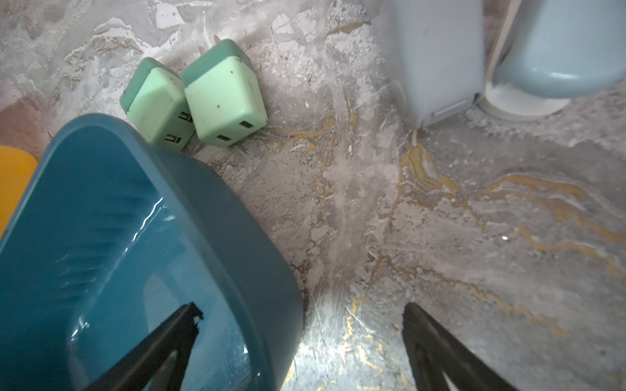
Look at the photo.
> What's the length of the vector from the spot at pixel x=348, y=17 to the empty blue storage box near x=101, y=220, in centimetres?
20.3 centimetres
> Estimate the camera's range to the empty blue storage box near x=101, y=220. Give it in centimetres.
15.3 centimetres
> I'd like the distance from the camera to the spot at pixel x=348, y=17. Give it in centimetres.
12.6 centimetres
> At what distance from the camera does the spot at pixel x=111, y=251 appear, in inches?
7.0 inches
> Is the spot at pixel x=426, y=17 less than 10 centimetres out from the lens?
yes
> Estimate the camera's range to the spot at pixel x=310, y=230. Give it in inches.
5.1 inches
